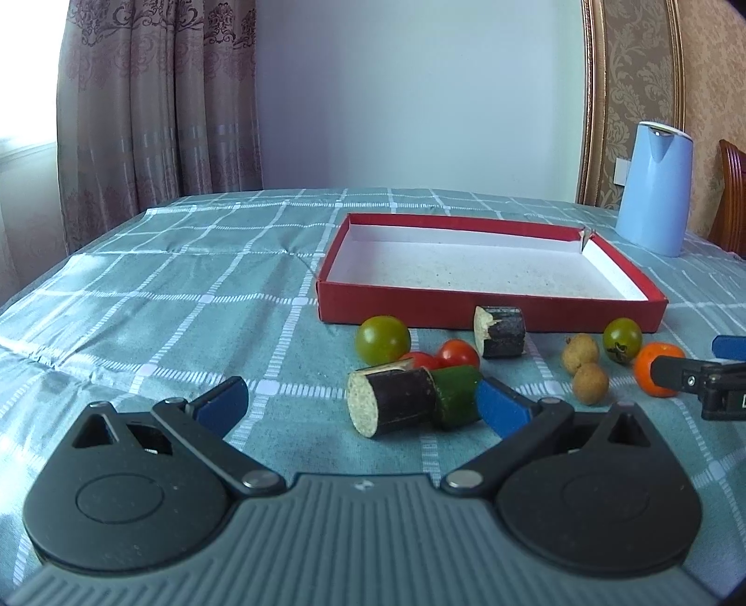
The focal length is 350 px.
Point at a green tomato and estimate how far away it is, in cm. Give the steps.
Pixel: (382, 339)
Opposite edges: (355, 344), (409, 334)
Span in pixels = √((409 − 355)² + (344 − 334)²) = 55 px
Real span ≈ 3.4 cm
Depth = focal length × real span ÷ span in pixels = 350 × 3.4 ÷ 55 = 21.6 cm
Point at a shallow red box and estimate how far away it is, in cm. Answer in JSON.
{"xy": [425, 270], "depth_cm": 33.9}
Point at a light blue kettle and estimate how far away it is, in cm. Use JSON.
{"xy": [653, 211], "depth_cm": 43.1}
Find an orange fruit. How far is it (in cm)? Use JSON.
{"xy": [651, 350], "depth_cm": 17.8}
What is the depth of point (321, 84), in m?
1.117
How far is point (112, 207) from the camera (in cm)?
76.0
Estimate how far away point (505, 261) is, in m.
0.366
